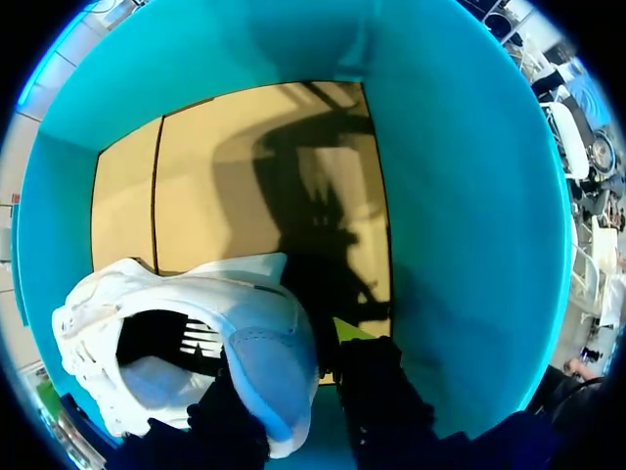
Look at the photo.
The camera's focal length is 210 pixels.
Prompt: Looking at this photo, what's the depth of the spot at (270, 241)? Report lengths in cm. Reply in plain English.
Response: Looks like 15.5 cm.

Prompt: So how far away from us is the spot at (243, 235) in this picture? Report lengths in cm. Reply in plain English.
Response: About 15.5 cm from the camera.

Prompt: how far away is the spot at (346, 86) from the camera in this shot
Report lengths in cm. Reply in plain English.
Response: Depth: 15.7 cm.

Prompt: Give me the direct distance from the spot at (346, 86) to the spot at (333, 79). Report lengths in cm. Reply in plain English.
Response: Somewhere around 1.5 cm.

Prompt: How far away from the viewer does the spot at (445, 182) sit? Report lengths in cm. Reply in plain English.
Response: I'd estimate 7.9 cm.

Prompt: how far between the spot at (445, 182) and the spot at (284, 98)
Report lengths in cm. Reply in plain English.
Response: Estimated: 15.6 cm.

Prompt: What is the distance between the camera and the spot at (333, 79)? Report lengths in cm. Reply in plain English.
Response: Approximately 15.4 cm.

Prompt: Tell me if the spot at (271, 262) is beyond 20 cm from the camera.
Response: no

